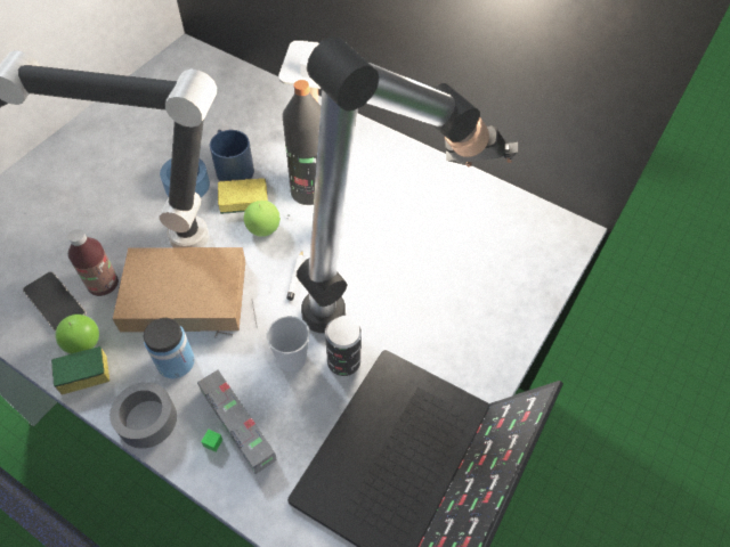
1. Compared with the cube at 212,440, is the bottle at 301,141 farther from the camera? Return JSON.
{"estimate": true}
2. Farther one, the surface at 329,0 or the sponge at 80,370? Return JSON.
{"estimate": "surface at 329,0"}
3. What distance separates the sponge at 80,370 from the bottle at 301,141 (feet)? Round it. Return JSON.
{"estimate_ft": 2}
4. Could you estimate how far the surface at 621,206 is from the camera (feet)? Round it. Return JSON.
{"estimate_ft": 5}
5. Work out how far the surface at 301,113 is from the camera's viewpoint. [feet] Round it. Return JSON.
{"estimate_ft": 4}
